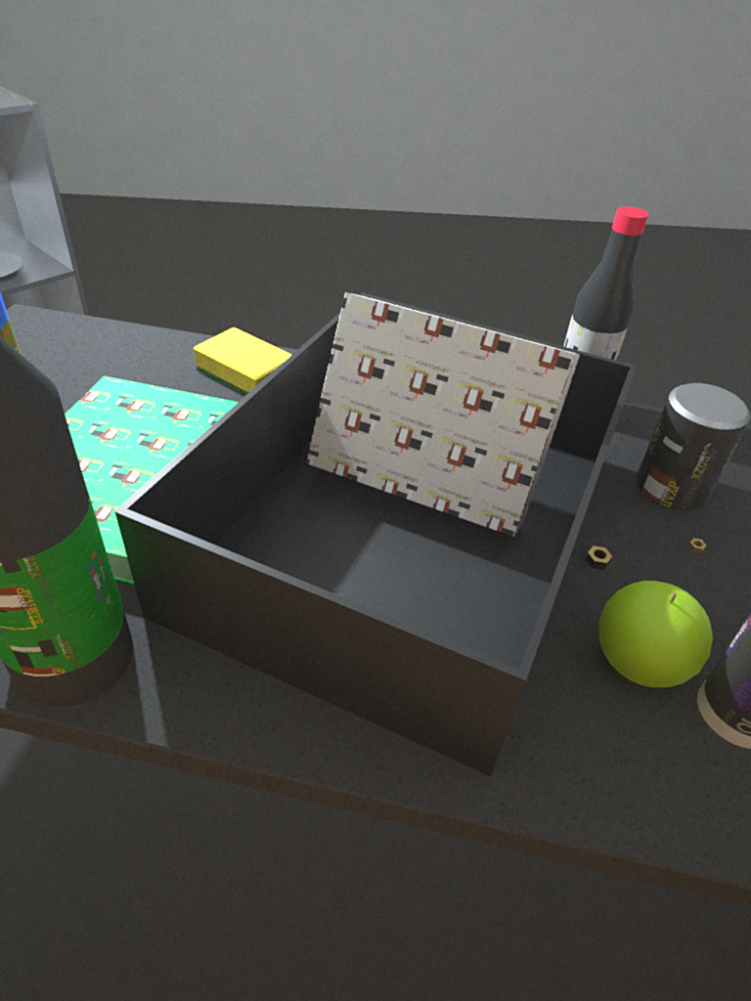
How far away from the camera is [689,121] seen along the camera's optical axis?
11.155 ft

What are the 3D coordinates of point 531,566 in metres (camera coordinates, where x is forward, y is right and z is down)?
(0.626, 0.142, 0.060)

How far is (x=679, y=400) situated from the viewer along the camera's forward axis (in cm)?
65.0

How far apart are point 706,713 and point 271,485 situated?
1.414ft

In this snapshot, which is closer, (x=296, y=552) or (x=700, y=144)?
(x=296, y=552)

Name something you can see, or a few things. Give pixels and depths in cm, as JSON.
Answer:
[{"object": "nut", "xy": [599, 554], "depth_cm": 64.1}, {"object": "bottle", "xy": [608, 290], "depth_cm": 70.6}]

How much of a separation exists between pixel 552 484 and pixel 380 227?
3.095 meters

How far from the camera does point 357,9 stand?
3068 millimetres

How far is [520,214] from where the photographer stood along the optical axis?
3691 mm

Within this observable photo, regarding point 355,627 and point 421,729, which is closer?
point 355,627

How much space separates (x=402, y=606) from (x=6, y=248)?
4.729ft

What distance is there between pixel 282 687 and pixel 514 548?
0.832 feet

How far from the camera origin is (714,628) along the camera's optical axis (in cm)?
58.9

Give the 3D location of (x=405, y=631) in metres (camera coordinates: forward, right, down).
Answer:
(0.420, 0.018, 0.080)

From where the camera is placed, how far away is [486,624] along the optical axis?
0.574 m

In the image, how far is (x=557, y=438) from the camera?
75.4cm

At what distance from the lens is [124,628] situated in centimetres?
51.4

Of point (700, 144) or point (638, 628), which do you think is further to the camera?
point (700, 144)
